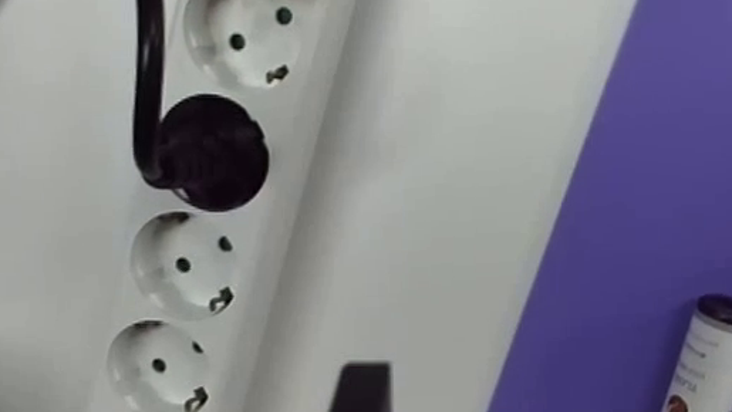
Along the camera's depth axis, how much farther is the spot at pixel [10, 189] than the spot at pixel [540, 3]? Use cm. Use a full sentence.
Answer: Seen from the camera, the spot at pixel [10, 189] lies further off than the spot at pixel [540, 3] by about 6.4 centimetres.
Along the camera's depth axis, how much farther is the spot at pixel [13, 282] than the spot at pixel [594, 155]? Use cm. Use a full sentence.
Answer: Seen from the camera, the spot at pixel [13, 282] lies further off than the spot at pixel [594, 155] by about 6.9 centimetres.
What is the depth value of the spot at pixel [644, 404]? Use cm. Use a full sentence.
Answer: The z-distance from the camera to the spot at pixel [644, 404] is 38.1 centimetres.
distance from camera to the spot at pixel [97, 370]? Use cm. Use a full sentence.
Answer: The range from the camera to the spot at pixel [97, 370] is 39.6 centimetres.
The spot at pixel [41, 138] closer than 33 centimetres to the lens? Answer yes or no.
Answer: no
